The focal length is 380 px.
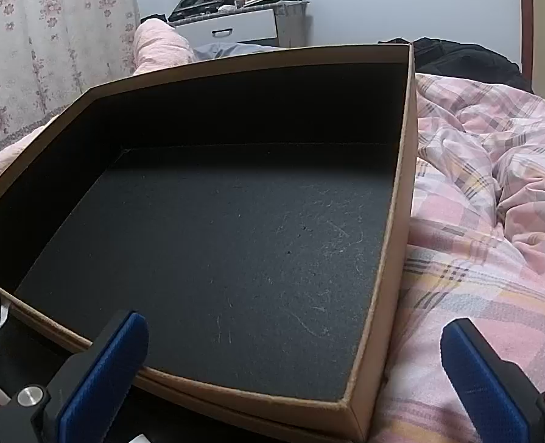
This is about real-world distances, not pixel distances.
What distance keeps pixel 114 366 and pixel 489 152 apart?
503 millimetres

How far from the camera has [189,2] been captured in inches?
71.21

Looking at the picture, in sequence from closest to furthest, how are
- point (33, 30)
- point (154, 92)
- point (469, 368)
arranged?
point (469, 368) → point (154, 92) → point (33, 30)

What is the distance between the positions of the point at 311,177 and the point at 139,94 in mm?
176

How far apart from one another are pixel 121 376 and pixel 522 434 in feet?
0.342

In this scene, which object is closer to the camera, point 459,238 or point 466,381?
point 466,381

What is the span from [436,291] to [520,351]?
5.5 cm

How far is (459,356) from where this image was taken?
100mm

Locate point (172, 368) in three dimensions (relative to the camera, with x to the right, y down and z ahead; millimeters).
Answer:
(-51, 73, 173)

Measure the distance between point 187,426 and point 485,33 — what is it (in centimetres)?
203.8

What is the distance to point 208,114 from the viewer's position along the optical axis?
303 mm

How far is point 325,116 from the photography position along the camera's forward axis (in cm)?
26.8

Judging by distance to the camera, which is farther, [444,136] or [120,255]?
[444,136]

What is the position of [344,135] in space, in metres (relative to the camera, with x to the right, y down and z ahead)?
(0.054, -0.064, 0.272)

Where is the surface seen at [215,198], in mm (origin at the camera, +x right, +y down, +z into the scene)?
(-40, -16, 266)

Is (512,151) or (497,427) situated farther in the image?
(512,151)

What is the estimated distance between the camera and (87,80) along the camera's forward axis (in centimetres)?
153.0

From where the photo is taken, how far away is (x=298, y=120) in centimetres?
27.9

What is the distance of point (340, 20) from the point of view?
1.755m

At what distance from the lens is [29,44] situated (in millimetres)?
1184

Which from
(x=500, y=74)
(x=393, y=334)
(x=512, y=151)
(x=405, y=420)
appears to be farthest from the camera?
(x=500, y=74)

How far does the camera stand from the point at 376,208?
8.72 inches

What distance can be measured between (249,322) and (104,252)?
13.7 centimetres
